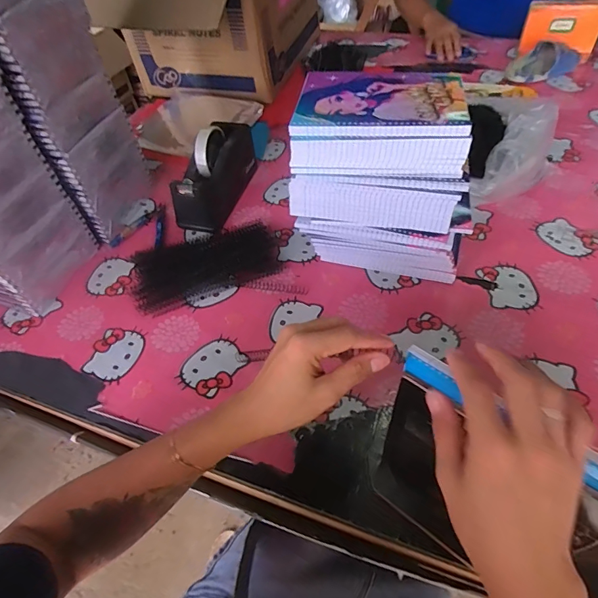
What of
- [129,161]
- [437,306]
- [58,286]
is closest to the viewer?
[437,306]

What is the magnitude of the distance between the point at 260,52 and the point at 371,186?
62.3 cm

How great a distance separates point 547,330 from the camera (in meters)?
0.551

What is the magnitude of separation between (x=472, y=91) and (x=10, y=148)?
90.9 cm

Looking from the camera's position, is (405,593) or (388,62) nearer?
(405,593)

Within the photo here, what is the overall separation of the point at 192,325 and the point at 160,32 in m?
0.785

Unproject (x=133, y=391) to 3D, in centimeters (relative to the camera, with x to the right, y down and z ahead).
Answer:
(-21.3, 11.9, 54.5)

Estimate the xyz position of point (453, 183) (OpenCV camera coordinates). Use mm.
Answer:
(175, -132, 481)

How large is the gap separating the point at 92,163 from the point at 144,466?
50.7 centimetres

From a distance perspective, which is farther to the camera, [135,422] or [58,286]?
[58,286]

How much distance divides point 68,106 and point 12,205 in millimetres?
163

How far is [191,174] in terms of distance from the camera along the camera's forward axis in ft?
2.402

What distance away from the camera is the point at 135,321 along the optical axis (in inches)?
24.38

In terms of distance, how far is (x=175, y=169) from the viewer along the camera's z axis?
0.926 metres

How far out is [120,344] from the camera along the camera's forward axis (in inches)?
23.52

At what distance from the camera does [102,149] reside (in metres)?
0.681

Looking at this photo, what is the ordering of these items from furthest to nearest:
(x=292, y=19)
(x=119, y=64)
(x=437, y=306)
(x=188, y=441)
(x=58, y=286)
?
(x=119, y=64) > (x=292, y=19) > (x=58, y=286) > (x=437, y=306) > (x=188, y=441)

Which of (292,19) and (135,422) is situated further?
(292,19)

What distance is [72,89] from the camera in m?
0.609

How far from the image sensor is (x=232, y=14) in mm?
870

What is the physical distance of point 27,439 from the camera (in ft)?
4.872

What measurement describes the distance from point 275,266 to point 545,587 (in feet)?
1.652

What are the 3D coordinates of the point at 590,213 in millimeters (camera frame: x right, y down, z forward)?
(471, -139, 684)
